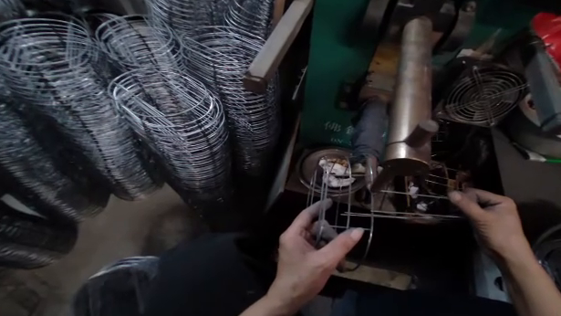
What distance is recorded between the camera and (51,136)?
2.679ft

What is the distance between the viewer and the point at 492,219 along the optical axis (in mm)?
316

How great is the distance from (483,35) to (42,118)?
93.0 cm

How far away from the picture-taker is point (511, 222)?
0.31 metres

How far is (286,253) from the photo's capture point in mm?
328

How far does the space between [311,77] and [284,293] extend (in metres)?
0.54

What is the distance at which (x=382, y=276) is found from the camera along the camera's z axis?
0.81 metres

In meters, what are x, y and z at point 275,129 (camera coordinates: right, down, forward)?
(-0.007, -0.100, 0.763)

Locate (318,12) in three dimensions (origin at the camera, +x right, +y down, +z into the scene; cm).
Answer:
(6.7, -33.6, 46.7)

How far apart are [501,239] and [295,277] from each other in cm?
24.6

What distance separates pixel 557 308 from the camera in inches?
10.98

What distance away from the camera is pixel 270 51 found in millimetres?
378

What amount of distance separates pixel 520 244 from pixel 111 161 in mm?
933

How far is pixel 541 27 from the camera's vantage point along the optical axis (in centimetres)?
40.4

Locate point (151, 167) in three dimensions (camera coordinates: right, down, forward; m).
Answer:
(-0.394, 0.034, 0.996)

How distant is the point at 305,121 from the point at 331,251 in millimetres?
605

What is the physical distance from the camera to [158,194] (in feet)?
3.76

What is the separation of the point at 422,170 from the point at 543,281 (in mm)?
249
